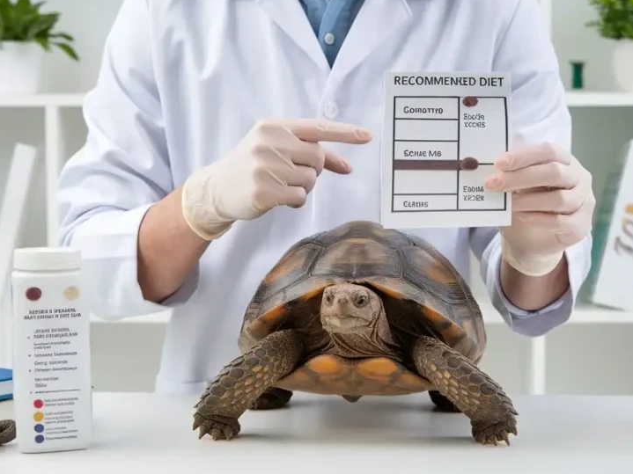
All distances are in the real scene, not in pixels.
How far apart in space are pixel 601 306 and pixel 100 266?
47.4 inches

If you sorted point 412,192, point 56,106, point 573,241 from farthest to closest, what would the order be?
point 56,106 > point 573,241 > point 412,192

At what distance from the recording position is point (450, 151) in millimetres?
900

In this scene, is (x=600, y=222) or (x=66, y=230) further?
(x=600, y=222)

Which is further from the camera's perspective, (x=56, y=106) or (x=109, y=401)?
(x=56, y=106)

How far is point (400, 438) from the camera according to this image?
0.90 metres

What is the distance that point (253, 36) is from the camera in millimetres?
1357

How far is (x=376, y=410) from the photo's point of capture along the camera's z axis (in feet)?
3.46

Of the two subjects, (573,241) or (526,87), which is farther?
(526,87)

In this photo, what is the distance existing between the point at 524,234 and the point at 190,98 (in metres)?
0.56

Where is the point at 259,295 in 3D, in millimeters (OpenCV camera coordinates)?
(-65, 67, 1035)

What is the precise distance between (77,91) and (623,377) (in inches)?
59.9

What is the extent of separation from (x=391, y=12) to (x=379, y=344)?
0.59m

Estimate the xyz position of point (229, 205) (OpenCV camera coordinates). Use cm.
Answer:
(-10, -4, 108)

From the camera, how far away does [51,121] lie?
1982 mm

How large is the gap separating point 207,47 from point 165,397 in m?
0.54

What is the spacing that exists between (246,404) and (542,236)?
0.40 m

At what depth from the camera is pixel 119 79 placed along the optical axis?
136 centimetres

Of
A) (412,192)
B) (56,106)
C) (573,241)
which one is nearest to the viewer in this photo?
(412,192)

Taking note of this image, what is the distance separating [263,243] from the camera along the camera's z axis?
1344 mm

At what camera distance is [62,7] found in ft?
7.17

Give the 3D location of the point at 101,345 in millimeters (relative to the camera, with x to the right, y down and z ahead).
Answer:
(-536, 270, 2281)

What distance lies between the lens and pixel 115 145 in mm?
1319
